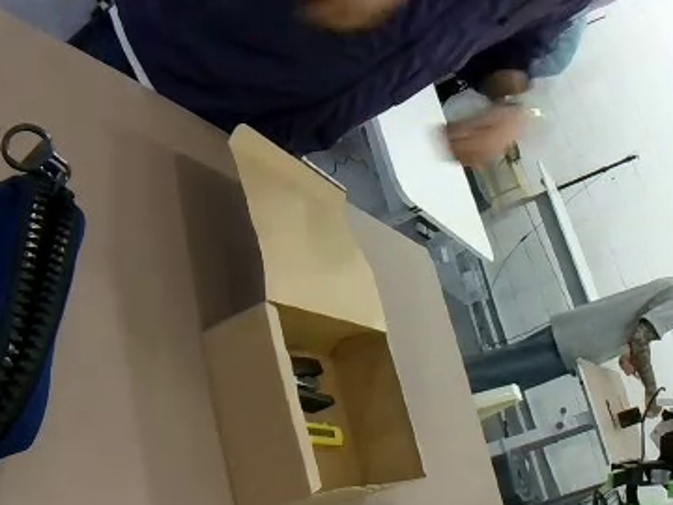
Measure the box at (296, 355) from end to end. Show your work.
Physical span ≈ 40.7 cm
Endpoints: (240, 129), (331, 492)
Span in the image = √((331 - 240)² + (492 - 129)²) = 374 px
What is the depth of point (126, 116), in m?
0.624
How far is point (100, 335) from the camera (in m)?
0.512
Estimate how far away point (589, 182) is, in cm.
418.5
